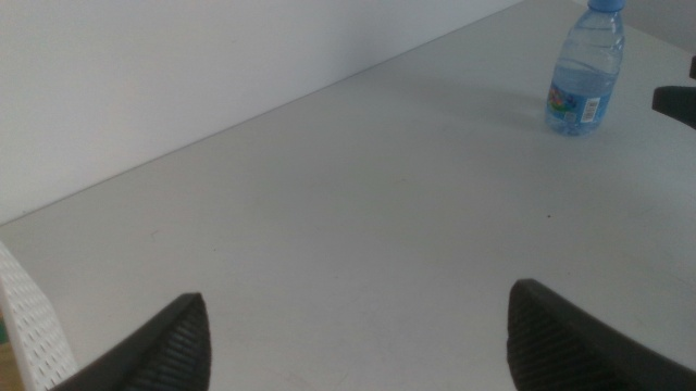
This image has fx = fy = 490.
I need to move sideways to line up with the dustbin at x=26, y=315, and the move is 24.4 cm to the left.
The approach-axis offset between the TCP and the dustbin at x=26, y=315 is 21.3 cm.
